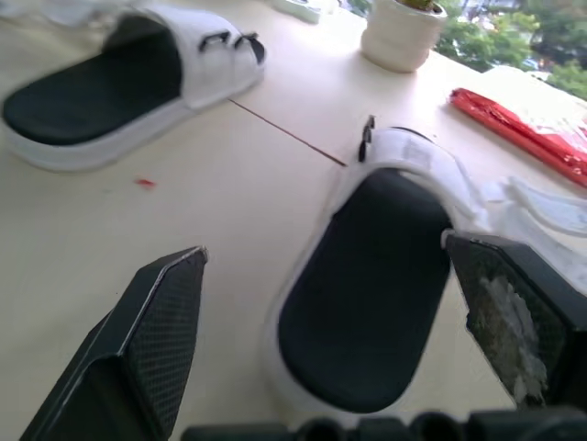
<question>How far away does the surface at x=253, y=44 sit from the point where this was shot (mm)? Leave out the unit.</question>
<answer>352</answer>
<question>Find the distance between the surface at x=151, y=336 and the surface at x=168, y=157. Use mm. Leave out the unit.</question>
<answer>201</answer>
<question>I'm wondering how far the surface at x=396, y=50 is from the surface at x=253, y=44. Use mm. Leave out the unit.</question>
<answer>204</answer>
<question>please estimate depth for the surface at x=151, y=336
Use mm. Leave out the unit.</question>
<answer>67</answer>
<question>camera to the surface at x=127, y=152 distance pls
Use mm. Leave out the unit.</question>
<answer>240</answer>
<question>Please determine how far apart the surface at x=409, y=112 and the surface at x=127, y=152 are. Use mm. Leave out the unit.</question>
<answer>299</answer>
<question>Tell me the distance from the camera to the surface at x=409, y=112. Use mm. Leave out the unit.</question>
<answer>396</answer>
